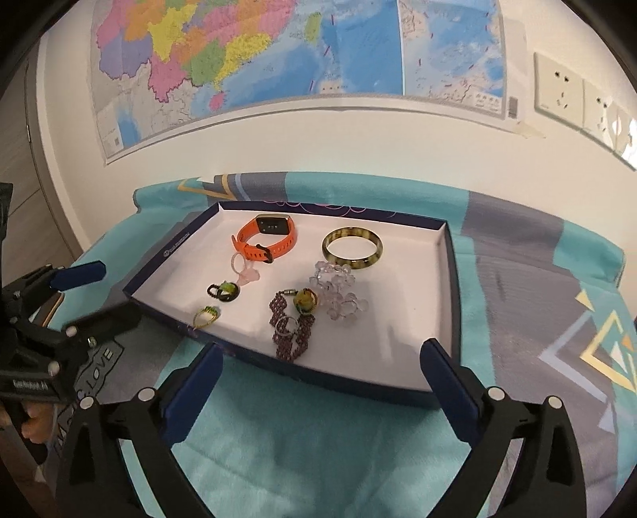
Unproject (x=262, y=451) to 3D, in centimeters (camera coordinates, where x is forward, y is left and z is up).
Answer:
(11.8, 3.5, -10.7)

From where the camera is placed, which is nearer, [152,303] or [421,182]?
[152,303]

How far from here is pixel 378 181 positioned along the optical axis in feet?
0.980

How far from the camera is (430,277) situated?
0.698ft

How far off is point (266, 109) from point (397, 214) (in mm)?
238

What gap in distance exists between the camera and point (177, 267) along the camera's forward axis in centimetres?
25.4

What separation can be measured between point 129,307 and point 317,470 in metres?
0.143

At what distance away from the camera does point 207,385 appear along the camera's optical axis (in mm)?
89

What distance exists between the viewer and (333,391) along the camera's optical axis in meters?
0.146

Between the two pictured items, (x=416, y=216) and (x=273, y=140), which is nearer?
(x=416, y=216)

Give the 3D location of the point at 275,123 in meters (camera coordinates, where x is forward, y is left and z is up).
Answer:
(0.297, 0.064, 0.218)

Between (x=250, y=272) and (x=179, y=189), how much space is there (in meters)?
0.318

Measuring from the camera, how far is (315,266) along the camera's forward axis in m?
0.232

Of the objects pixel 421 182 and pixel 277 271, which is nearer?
pixel 277 271

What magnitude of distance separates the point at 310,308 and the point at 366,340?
51mm

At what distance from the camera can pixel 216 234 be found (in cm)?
30.0

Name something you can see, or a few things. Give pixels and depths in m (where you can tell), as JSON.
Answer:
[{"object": "purple beaded bracelet", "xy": [290, 335]}, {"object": "map", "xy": [278, 52]}, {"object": "tray", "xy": [450, 279], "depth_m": 0.185}]

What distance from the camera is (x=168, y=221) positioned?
14.35 inches
